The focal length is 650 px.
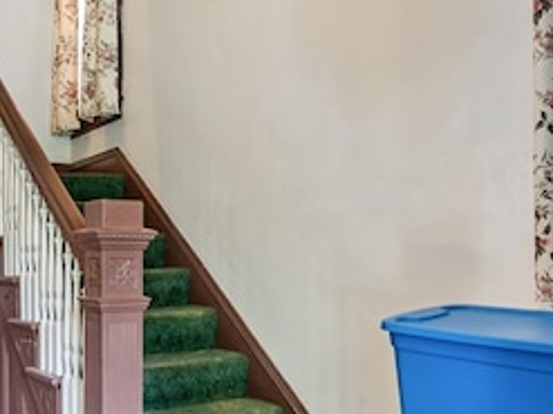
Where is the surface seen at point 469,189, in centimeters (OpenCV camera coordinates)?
(60, -5, 219)

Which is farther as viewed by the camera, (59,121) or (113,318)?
(59,121)

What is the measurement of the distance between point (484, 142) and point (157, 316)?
1.61 m

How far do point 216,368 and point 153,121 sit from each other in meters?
1.56

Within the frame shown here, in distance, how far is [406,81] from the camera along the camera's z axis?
2391mm

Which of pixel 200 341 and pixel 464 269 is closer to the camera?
pixel 464 269

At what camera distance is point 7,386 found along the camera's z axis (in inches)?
119

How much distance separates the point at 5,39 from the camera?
4.39 m

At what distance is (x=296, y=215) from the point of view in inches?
110

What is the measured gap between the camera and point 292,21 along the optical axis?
9.48 ft

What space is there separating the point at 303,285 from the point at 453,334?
4.01 feet

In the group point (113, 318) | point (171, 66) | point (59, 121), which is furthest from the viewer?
point (59, 121)

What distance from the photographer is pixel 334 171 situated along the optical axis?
8.67ft

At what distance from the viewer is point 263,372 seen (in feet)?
9.50

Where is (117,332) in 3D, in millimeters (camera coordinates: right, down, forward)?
(-524, 412, 2065)

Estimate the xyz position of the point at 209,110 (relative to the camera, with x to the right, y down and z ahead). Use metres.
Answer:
(-0.35, -0.48, 3.34)

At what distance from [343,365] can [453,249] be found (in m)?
0.67

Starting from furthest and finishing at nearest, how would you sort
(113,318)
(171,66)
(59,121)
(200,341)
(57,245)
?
(59,121) > (171,66) > (200,341) > (57,245) > (113,318)

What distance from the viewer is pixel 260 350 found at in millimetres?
2941

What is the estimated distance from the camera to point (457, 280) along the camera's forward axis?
2194mm

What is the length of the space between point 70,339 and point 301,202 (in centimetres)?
110

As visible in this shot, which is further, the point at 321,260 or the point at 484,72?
the point at 321,260

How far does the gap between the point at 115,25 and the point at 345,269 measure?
2.33 meters
